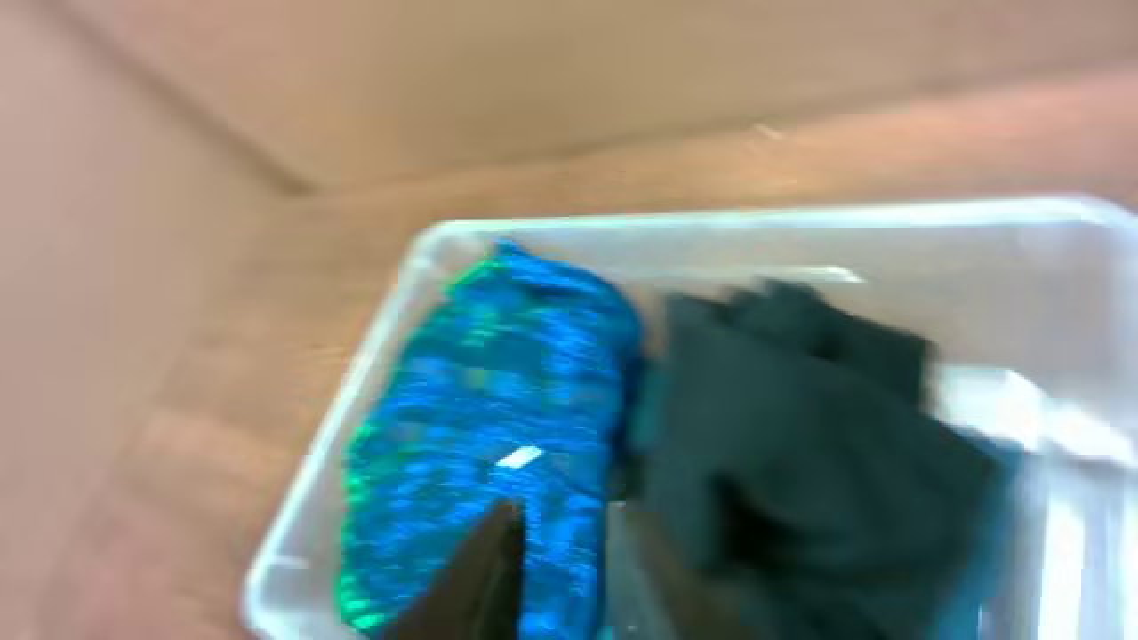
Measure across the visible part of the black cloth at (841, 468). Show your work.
True size ≈ 12.7 cm
Edges: (657, 446), (990, 487)
Size in pixels = √((990 - 657)² + (487 - 446)²) = 336 px
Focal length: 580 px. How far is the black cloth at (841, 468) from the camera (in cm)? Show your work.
Distance from the camera = focal length × true size / size in pixels = 580 × 12.7 / 336 = 21.9 cm
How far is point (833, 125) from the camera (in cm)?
43.0
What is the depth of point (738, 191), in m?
0.448
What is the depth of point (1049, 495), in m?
0.268
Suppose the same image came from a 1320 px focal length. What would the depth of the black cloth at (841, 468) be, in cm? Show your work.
Distance from the camera = focal length × true size / size in pixels = 1320 × 12.7 / 336 = 49.9 cm
